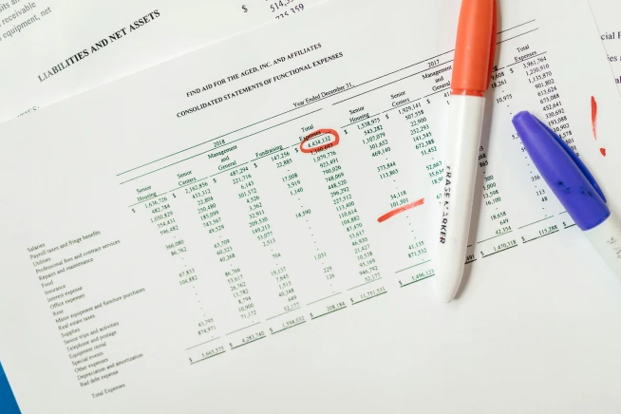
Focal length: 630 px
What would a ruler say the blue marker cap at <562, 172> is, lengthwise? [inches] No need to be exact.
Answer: Roughly 2 in.
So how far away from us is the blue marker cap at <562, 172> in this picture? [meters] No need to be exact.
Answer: Maybe 0.25 m.
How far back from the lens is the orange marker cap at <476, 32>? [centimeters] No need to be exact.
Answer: Close to 25 cm.
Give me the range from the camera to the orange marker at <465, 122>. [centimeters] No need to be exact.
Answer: Its depth is about 25 cm.
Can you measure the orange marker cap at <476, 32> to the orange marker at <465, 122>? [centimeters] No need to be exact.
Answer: Straight line: 4 cm.
